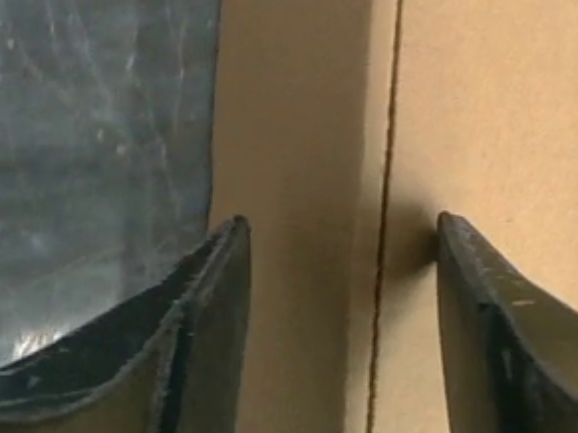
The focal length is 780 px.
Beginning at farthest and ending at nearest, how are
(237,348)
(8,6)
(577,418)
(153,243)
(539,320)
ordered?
1. (153,243)
2. (8,6)
3. (237,348)
4. (539,320)
5. (577,418)

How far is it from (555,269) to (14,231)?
0.117 meters

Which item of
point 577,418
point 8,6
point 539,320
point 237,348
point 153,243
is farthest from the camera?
point 153,243

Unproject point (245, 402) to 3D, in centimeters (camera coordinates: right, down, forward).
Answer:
(-0.9, 3.9, 17.2)

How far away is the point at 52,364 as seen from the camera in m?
0.086

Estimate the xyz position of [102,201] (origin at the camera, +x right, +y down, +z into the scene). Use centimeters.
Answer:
(-4.1, -0.4, 17.7)

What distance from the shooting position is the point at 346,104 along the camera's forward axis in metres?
0.141

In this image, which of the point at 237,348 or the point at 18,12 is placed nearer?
the point at 237,348

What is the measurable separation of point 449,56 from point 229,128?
5.7 centimetres

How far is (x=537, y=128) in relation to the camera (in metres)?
0.161

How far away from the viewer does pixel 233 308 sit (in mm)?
124

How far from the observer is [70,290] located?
176 millimetres

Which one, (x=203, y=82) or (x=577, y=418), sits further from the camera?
(x=203, y=82)

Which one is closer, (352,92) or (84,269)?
(352,92)

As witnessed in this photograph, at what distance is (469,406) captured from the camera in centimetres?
10.0

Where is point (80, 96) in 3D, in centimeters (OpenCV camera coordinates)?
(-4.5, -2.6, 17.0)

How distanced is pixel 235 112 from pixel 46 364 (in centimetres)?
10.0

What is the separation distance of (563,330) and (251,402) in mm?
92

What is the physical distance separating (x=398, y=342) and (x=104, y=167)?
0.076 metres

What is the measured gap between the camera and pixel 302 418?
0.154 m

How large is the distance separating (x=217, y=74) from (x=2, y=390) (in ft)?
0.393

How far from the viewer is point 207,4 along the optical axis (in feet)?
0.599

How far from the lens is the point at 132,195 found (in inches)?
7.10
